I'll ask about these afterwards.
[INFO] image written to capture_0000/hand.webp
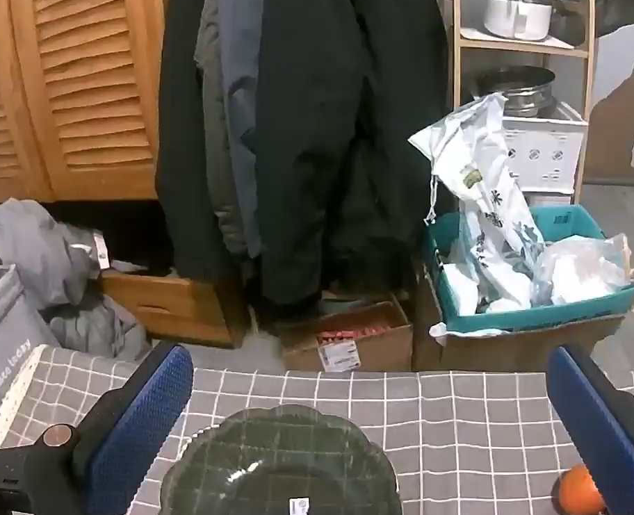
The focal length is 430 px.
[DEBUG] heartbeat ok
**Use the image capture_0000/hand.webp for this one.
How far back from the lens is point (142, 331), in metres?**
about 1.009 m

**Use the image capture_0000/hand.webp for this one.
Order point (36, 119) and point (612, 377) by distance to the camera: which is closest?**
point (612, 377)

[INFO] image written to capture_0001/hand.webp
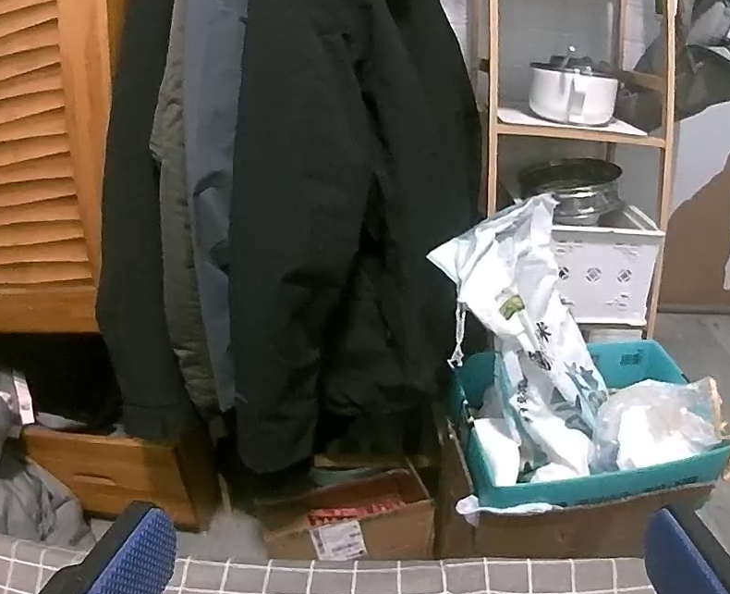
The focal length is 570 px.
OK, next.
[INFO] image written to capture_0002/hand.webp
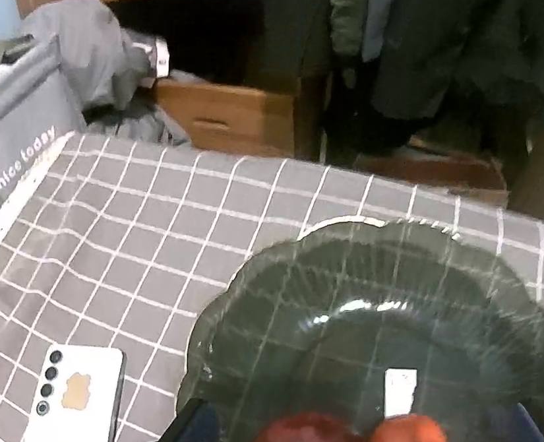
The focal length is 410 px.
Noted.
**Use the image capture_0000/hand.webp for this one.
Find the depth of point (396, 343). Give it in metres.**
about 0.849 m

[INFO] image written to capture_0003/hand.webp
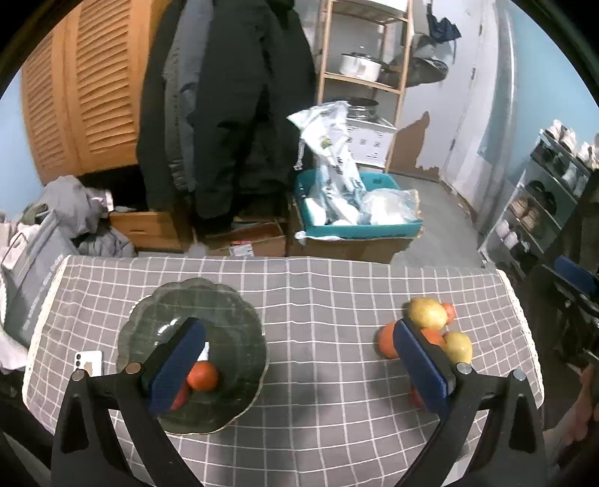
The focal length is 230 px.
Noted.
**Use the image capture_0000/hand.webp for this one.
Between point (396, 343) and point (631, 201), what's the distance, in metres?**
about 1.346 m

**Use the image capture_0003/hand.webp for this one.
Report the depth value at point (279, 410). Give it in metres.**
about 0.248 m

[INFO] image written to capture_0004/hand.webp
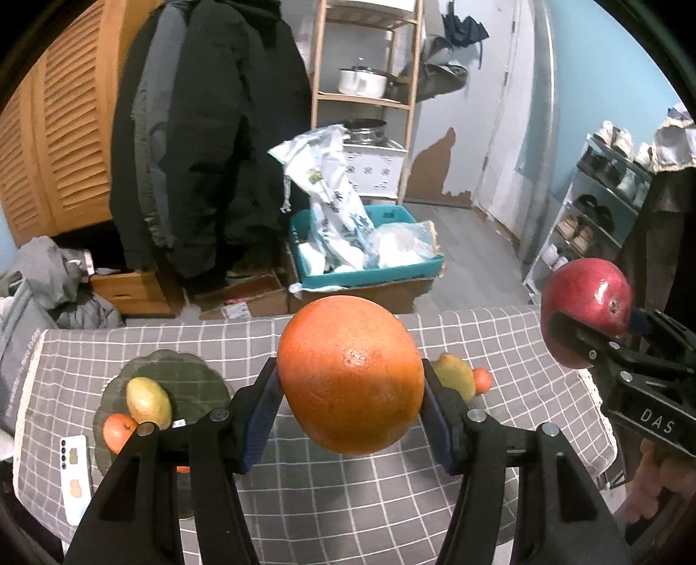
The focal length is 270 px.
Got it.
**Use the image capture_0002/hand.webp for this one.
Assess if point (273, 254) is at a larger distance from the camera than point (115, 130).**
no

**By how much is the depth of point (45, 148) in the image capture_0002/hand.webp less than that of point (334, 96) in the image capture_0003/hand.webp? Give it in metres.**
0.412 m

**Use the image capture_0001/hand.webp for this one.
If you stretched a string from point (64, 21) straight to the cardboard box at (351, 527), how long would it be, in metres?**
about 0.818 m

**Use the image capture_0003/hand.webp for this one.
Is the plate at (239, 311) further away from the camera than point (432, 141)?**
no

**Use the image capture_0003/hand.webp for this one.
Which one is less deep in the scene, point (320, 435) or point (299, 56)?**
point (320, 435)

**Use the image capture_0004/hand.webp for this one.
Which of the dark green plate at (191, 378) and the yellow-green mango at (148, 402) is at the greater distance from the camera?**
the dark green plate

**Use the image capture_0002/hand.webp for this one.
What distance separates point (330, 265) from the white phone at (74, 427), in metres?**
about 0.224 m

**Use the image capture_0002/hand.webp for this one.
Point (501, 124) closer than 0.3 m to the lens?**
no

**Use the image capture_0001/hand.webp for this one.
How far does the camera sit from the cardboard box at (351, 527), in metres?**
about 0.799 m

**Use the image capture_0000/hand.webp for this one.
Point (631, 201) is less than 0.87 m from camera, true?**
no

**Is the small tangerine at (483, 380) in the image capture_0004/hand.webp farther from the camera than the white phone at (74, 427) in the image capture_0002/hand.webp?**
yes

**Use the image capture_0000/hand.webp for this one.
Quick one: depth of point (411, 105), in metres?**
about 0.623 m

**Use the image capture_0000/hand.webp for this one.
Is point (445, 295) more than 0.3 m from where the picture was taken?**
yes

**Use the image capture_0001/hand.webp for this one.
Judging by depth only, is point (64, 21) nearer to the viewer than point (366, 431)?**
yes

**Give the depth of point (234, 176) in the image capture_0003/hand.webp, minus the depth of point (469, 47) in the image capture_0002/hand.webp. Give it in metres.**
0.086 m

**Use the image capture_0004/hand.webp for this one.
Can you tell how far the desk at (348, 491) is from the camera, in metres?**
about 0.250 m

